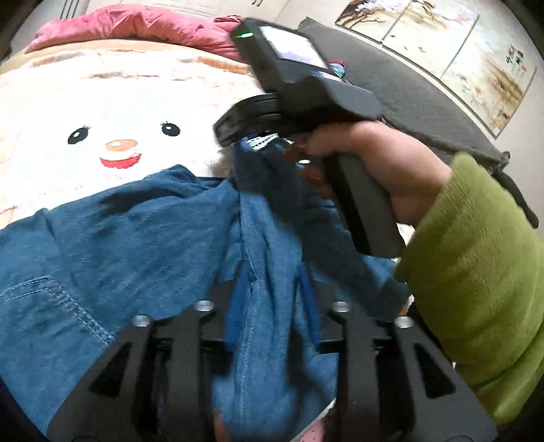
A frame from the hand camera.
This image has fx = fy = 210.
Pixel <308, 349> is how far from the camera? Roughly 4.7 in
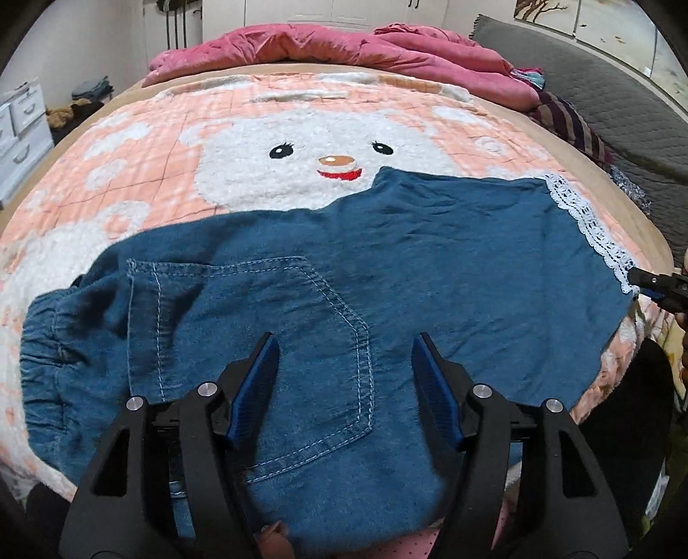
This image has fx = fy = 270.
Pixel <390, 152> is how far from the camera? Roughly 10.9 in
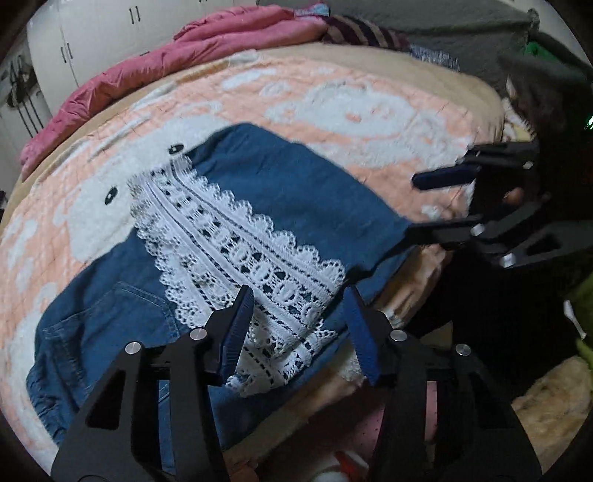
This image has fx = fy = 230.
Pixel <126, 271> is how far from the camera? Roughly 5.8 in
